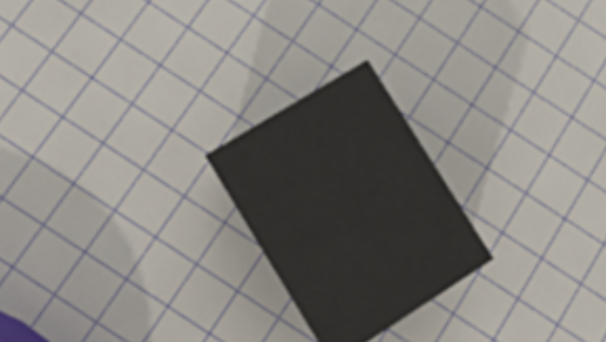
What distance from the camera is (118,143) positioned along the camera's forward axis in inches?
8.91

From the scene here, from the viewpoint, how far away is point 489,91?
0.227 metres

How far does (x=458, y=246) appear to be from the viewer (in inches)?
7.20

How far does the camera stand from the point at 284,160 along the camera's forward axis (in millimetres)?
186

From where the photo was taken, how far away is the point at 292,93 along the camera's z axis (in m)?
0.228

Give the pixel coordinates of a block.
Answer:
(349, 210)
